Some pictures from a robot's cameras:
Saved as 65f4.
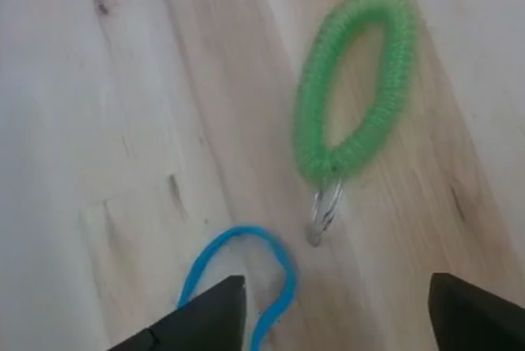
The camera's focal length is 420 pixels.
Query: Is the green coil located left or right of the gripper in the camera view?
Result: Right
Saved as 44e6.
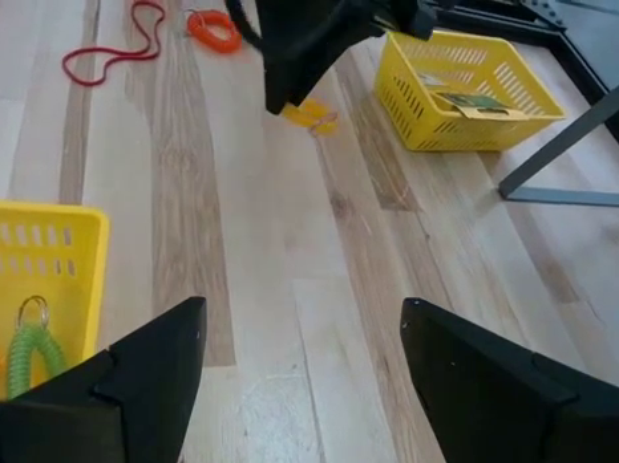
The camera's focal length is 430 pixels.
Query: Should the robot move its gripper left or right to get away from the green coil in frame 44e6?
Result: Right
